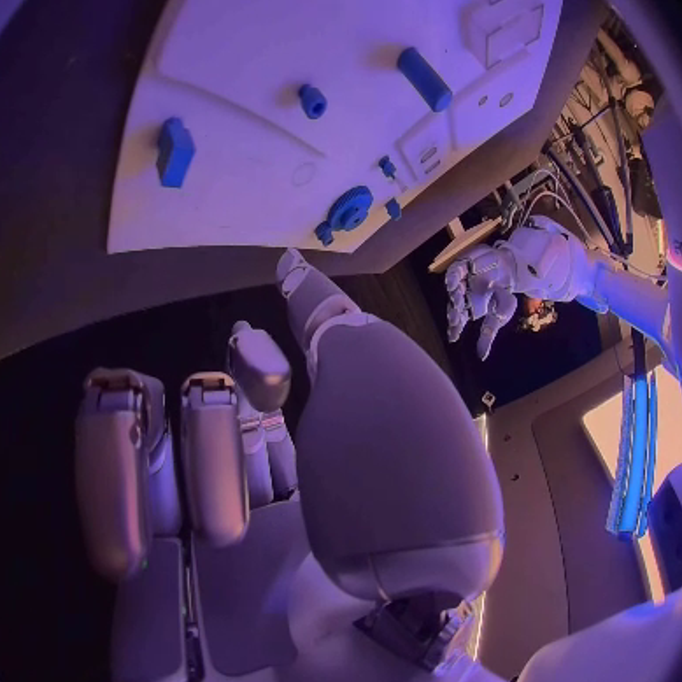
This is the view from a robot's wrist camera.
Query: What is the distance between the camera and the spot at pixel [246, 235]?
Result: 209 millimetres
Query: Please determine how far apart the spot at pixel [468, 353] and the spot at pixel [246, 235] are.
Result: 2480 millimetres
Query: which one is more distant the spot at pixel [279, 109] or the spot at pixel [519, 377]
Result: the spot at pixel [519, 377]
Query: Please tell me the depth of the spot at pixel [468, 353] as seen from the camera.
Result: 2245 millimetres
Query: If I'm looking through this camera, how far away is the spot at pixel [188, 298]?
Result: 236 millimetres
